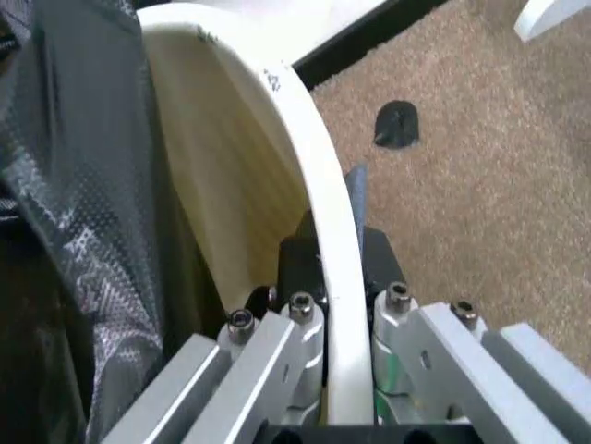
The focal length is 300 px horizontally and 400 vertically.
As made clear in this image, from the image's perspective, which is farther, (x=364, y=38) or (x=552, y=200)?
(x=364, y=38)

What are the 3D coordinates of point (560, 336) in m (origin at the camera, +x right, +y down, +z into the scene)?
(0.283, 0.089, 0.313)

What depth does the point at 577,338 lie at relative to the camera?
1.011ft

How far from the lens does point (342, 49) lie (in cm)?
47.0

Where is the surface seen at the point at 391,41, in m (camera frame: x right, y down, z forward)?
(0.161, -0.221, 0.484)

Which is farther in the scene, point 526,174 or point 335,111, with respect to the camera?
point 335,111

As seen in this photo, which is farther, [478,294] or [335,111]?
[335,111]

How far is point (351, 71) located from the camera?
0.492 m

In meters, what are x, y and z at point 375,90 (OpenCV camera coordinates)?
(0.130, -0.156, 0.469)

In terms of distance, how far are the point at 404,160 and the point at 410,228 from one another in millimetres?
77

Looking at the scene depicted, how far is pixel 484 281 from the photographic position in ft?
1.151

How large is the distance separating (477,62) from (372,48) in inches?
6.04

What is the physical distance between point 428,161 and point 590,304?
206 mm

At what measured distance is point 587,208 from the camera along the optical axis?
0.335m

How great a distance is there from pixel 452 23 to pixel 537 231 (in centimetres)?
26.5

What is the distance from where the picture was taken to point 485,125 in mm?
399

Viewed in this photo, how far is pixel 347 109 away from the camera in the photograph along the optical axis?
0.476 metres

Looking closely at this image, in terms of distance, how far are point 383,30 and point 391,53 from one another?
30mm

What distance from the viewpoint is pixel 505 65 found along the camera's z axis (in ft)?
1.350

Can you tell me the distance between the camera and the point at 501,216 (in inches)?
14.29

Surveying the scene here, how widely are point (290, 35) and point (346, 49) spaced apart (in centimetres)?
9.7
